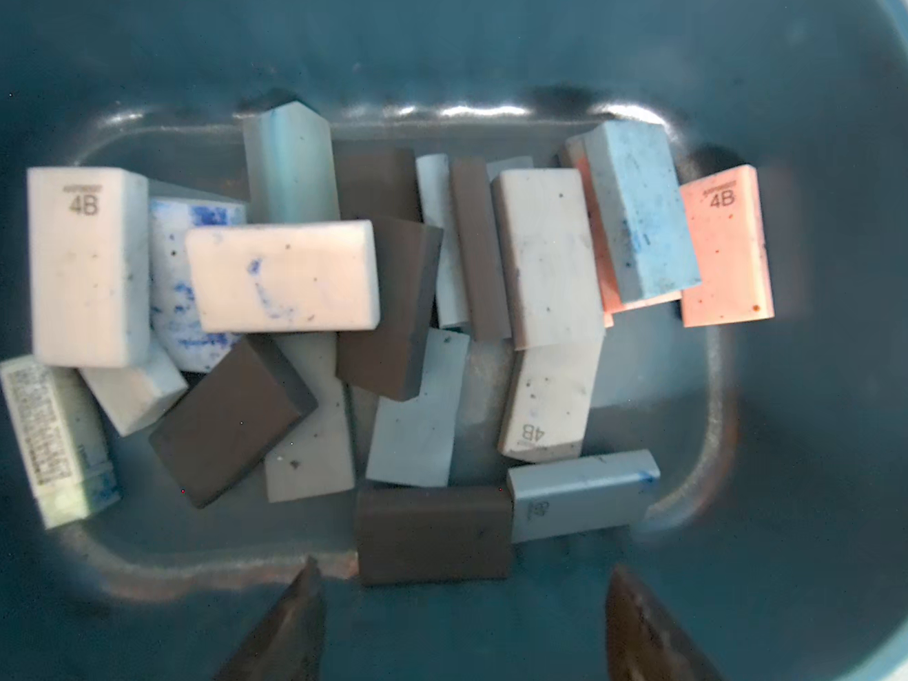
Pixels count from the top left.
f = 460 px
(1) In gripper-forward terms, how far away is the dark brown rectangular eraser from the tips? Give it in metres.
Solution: 0.031 metres
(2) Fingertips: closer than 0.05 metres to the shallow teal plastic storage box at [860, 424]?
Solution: no
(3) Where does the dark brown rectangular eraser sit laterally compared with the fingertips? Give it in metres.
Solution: left by 0.011 metres
